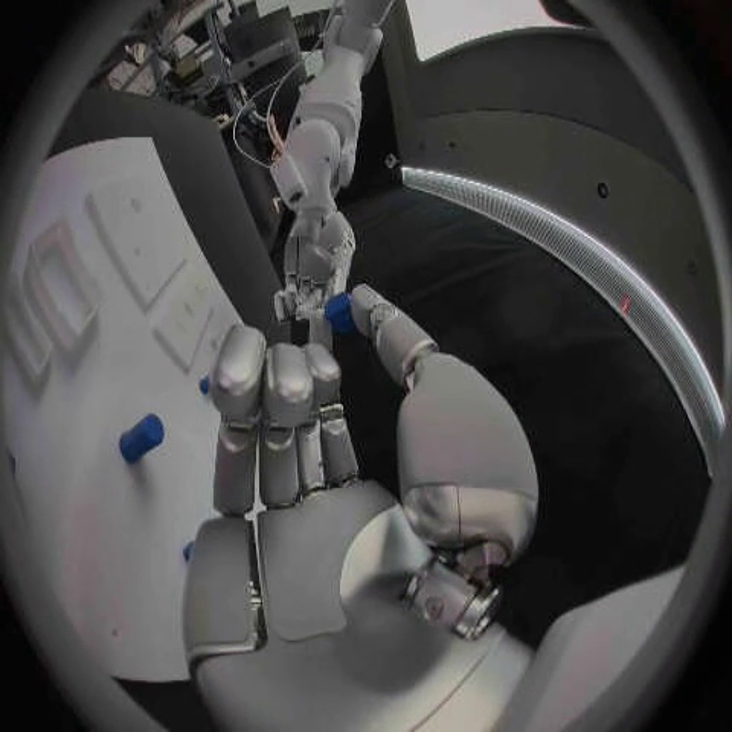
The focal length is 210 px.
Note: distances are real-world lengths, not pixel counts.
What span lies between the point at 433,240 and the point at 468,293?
0.601 metres

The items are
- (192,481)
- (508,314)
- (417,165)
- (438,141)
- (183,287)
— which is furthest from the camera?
(417,165)

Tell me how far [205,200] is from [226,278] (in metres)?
0.138

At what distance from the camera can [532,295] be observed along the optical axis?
96.1 centimetres

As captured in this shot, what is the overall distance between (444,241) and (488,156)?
0.706 m

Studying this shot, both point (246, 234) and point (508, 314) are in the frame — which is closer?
point (246, 234)

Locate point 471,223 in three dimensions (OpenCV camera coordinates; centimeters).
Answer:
(96.9, -98.4, 149.0)

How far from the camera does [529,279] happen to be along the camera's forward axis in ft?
3.330

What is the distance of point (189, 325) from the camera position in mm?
187

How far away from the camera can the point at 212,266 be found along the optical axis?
279 millimetres

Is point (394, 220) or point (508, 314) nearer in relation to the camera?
point (508, 314)

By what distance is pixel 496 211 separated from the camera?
129.9 cm

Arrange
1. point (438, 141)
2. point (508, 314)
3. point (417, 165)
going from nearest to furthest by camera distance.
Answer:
point (508, 314) < point (438, 141) < point (417, 165)

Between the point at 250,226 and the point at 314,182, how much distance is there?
0.409 meters

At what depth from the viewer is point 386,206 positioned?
6.957 ft

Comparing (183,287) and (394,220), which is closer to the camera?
(183,287)

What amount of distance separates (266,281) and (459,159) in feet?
6.341

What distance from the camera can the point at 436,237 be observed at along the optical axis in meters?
1.532

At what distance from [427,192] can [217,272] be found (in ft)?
8.326

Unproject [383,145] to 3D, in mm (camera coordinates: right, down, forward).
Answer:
(286, -2262, 2084)

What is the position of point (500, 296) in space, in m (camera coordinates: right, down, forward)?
(0.840, -0.322, 1.045)

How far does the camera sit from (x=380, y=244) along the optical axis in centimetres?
171.8

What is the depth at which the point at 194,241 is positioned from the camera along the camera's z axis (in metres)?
0.225
